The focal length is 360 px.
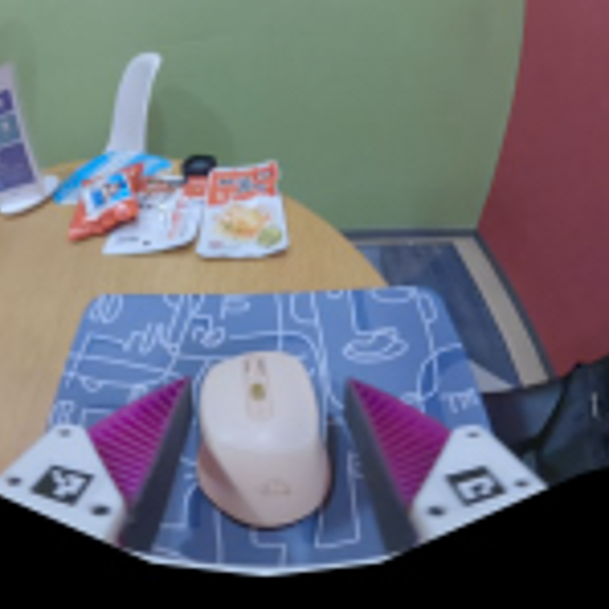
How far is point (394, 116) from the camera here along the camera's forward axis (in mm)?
1109

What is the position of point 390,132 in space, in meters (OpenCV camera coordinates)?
(0.324, -0.602, 1.157)

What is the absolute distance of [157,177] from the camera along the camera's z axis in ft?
1.331

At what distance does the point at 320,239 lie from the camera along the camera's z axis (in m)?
0.347

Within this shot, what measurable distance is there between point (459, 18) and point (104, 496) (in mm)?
1375

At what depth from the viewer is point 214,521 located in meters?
0.172

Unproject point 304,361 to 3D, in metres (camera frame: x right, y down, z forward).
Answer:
(0.001, 0.040, 0.251)

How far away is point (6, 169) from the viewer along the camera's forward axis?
31.5cm

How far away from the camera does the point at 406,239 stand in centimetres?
153.4

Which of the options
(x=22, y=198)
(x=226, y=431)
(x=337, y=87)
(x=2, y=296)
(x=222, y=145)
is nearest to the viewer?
(x=226, y=431)

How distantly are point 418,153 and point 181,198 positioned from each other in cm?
113.0

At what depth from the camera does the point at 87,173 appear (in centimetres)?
41.8

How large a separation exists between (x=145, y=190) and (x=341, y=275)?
0.247 metres

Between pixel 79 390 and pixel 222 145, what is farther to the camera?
pixel 222 145

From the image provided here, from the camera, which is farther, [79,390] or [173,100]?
[173,100]

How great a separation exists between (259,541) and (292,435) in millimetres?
70

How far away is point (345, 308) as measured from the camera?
0.286 metres

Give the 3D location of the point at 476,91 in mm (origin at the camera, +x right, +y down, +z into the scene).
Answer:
(668, -748, 1040)

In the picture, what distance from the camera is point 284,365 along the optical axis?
214mm

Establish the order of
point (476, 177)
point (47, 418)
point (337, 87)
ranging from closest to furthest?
point (47, 418), point (337, 87), point (476, 177)

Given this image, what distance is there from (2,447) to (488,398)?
60.8cm

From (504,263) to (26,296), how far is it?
1556mm

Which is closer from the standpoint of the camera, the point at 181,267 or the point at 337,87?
the point at 181,267
